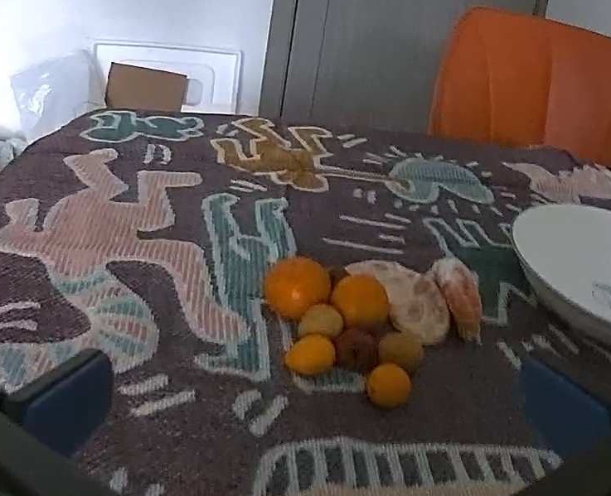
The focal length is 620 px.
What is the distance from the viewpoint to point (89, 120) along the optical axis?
640 millimetres

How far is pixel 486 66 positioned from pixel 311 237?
24.44 inches

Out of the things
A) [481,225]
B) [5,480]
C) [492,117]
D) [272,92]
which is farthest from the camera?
[272,92]

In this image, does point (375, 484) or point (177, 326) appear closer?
point (375, 484)

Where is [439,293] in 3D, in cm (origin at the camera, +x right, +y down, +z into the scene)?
(9.0, 3.1, 40.9)

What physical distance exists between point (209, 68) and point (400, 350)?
162.9cm

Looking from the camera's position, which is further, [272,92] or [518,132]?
[272,92]

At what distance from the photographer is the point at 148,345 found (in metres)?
0.347

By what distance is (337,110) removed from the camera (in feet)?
6.407

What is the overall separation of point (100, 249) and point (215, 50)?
1534mm

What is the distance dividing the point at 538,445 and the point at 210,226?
0.286m

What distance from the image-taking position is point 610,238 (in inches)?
20.27

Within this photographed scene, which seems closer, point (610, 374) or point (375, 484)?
point (375, 484)

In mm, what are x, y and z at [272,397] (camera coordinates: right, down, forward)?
(-18, 81, 327)

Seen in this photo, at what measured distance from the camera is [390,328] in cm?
39.9

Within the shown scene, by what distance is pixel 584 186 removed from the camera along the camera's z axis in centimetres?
67.1

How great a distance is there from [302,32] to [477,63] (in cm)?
99.2

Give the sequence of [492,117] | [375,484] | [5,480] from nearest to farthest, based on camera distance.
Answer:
[5,480]
[375,484]
[492,117]

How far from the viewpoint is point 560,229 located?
0.510 m

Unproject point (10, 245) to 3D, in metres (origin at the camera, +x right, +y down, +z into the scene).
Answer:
(-0.209, 0.001, 0.402)

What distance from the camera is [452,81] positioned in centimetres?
91.8

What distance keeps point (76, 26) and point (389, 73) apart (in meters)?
1.005

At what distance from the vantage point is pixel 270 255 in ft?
1.475
